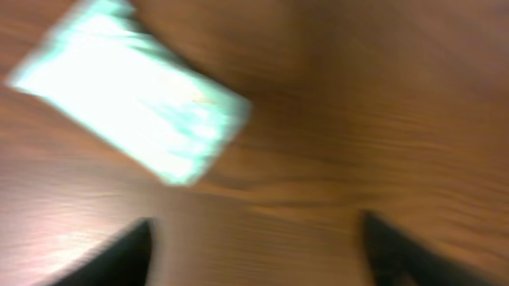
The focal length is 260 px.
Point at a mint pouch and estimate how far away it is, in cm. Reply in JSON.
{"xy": [101, 71], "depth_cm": 19.6}
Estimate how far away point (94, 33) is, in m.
0.194
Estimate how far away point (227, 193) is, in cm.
22.5
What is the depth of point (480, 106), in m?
0.291
